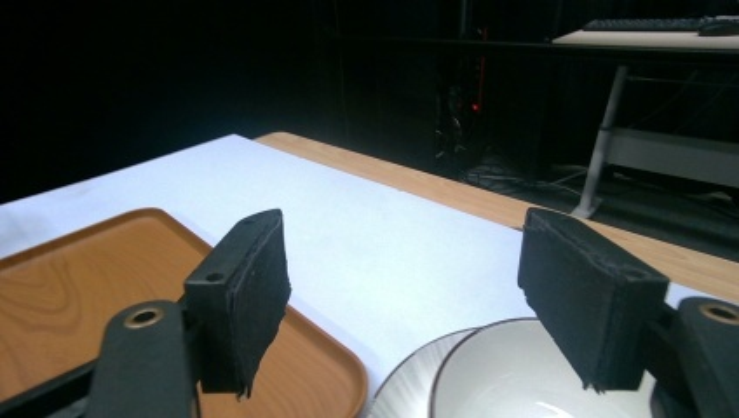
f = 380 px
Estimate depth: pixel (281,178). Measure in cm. Depth: 53.7 cm.
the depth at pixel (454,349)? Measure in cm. Roughly 18.2 cm.
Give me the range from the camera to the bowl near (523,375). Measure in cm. The depth is 19.0 cm.
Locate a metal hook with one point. I can't answer that: there isn't a metal hook in the photo.
